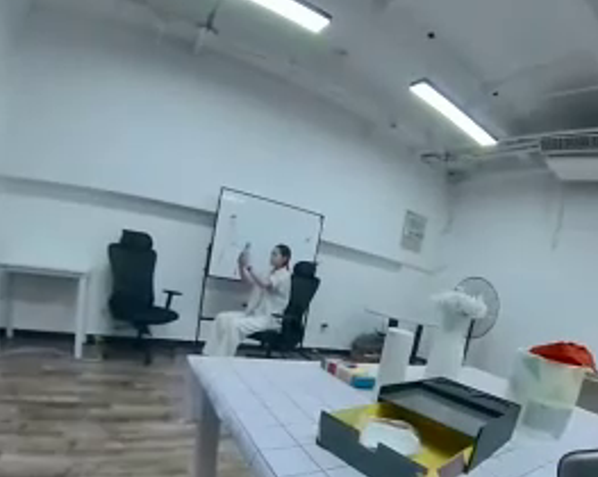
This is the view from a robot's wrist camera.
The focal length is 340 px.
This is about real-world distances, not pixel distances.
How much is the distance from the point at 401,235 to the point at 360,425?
455.8 centimetres.
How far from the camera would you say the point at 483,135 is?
340.7 centimetres.
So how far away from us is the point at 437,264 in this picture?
516.4 centimetres.
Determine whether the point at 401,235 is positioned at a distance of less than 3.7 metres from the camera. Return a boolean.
False
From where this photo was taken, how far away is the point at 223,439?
173.7 centimetres.
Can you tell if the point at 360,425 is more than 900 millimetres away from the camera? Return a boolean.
False
